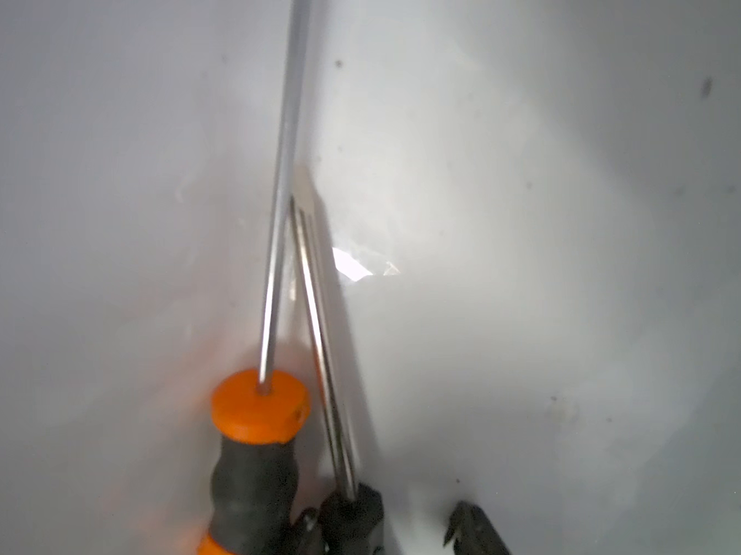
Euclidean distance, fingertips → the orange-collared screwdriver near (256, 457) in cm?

About 3.9 cm

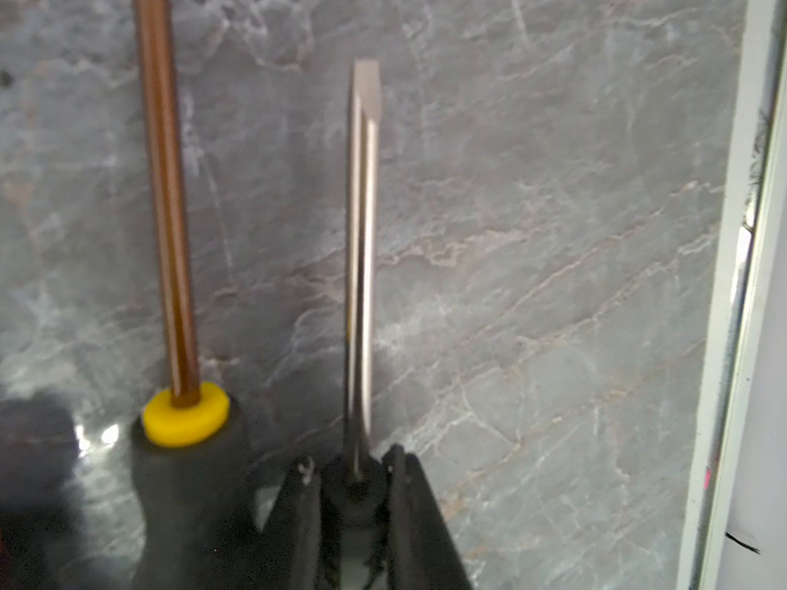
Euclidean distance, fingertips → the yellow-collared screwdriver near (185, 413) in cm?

About 4.1 cm

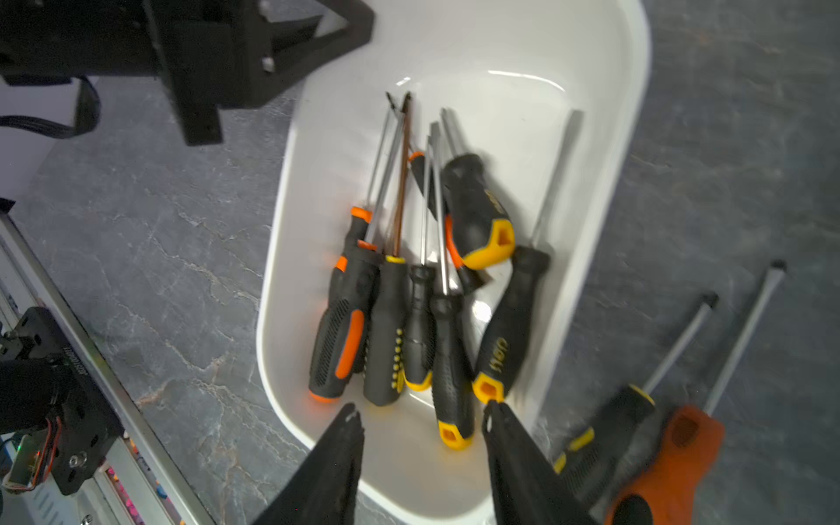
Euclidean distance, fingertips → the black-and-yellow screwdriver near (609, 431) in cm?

About 13.5 cm

